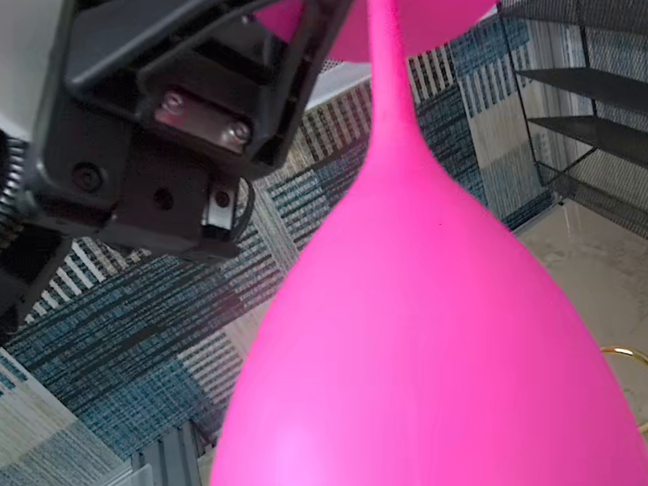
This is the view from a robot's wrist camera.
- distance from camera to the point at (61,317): 0.692 m
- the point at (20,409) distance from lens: 0.716 m
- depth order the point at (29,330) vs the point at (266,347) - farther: the point at (29,330)
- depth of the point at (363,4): 0.134 m
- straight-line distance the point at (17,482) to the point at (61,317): 0.236 m
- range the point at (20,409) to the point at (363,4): 0.744 m
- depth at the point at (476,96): 0.760 m
